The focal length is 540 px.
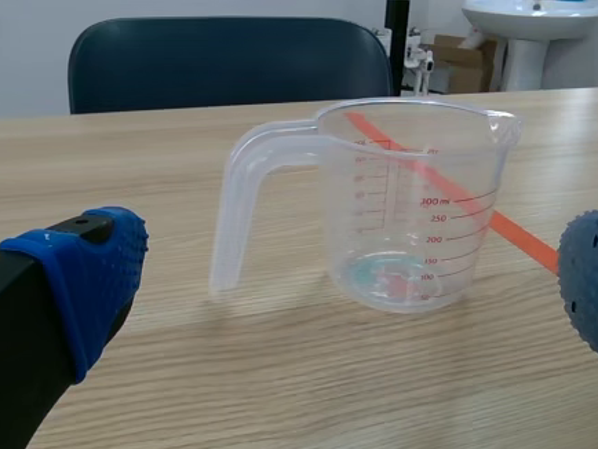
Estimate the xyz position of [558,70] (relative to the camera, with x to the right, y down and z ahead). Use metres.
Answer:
(1.224, -0.725, 2.558)

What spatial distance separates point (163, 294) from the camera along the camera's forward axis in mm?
276

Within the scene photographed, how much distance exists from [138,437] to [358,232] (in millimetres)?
125

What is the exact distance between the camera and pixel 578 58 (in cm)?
250.6

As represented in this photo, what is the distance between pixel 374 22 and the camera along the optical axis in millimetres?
2411

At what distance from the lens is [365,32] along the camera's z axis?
0.79 meters

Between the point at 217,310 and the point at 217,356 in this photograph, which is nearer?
the point at 217,356

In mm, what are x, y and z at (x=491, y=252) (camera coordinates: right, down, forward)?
(115, 17, 323)

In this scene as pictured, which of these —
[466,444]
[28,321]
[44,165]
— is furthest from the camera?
[44,165]

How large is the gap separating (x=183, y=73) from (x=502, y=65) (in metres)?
2.21

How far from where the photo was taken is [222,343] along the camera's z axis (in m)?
0.24

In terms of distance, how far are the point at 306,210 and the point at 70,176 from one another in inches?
7.36

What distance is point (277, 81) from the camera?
77.2cm

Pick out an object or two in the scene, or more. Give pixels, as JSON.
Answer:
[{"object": "empty beaker", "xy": [407, 204]}]

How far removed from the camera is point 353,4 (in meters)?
2.32

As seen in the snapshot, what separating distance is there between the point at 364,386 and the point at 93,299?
0.15 m

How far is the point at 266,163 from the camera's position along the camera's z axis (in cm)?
24.5

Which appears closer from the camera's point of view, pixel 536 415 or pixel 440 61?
pixel 536 415
